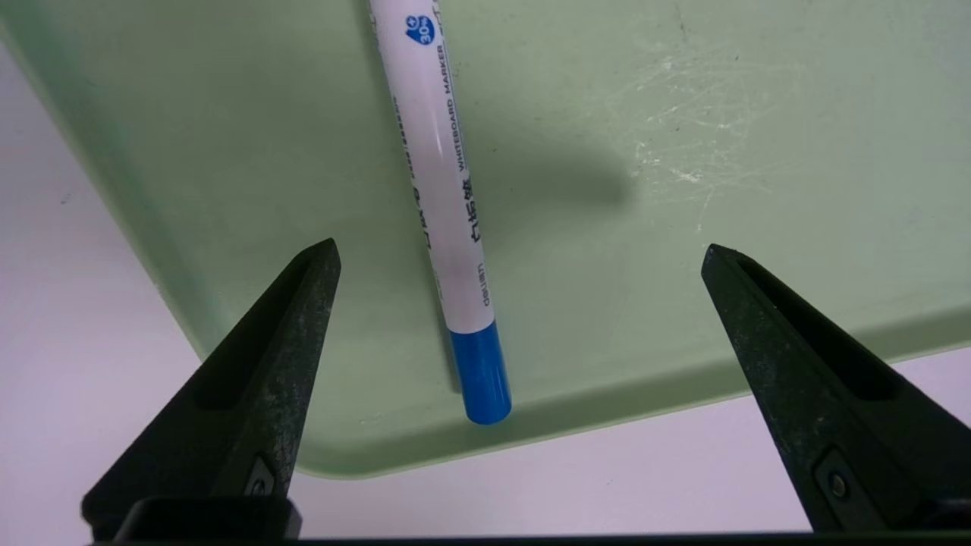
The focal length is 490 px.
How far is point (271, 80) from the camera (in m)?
0.13
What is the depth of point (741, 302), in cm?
10.4
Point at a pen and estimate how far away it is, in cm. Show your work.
Location: (448, 190)
Edges: (420, 214), (474, 202)
Size in pixels = sqrt((474 - 420)^2 + (214 - 202)^2) = 55 px
Real size ≈ 1.5 cm
Depth = focal length * real size / size in pixels = 490 * 1.5 / 55 = 13.4 cm
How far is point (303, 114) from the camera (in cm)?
13.4
